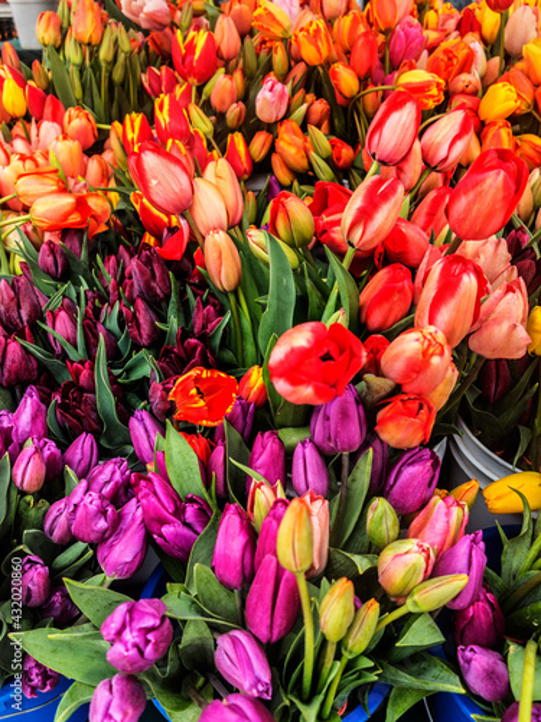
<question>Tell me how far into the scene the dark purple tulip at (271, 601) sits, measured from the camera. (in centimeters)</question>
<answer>48.1 cm</answer>
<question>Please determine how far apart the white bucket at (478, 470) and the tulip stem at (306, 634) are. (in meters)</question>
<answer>0.326 m</answer>
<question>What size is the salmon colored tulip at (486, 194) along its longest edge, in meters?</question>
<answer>0.066 m</answer>
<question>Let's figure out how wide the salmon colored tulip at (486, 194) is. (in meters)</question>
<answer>0.040 m</answer>
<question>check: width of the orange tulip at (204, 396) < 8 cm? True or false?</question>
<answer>true</answer>
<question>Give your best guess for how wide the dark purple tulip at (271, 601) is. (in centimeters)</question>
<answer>3.1 cm</answer>
